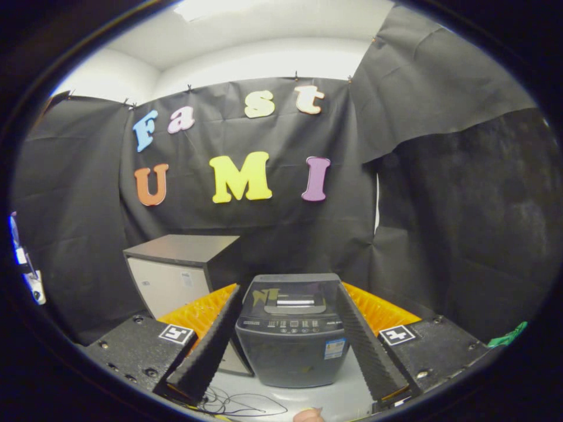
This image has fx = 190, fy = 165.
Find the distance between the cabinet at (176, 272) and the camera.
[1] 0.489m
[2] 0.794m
[1]
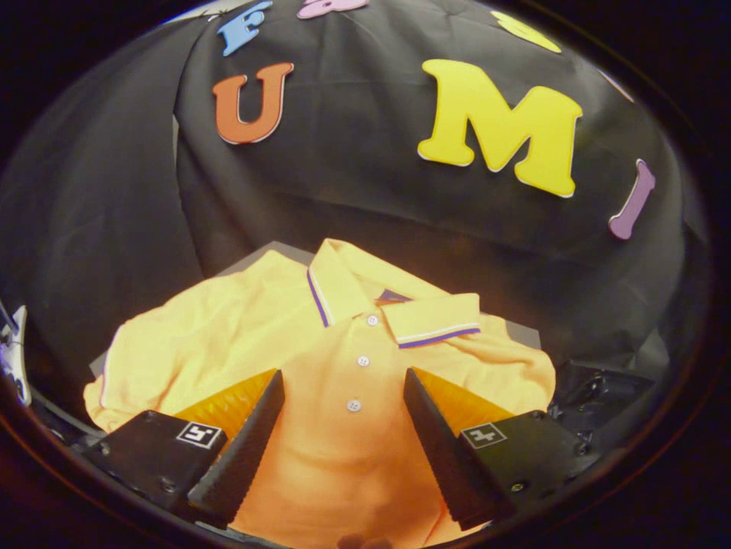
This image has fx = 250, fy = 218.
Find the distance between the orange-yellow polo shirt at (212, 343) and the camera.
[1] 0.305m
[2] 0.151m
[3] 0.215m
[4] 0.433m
[2]
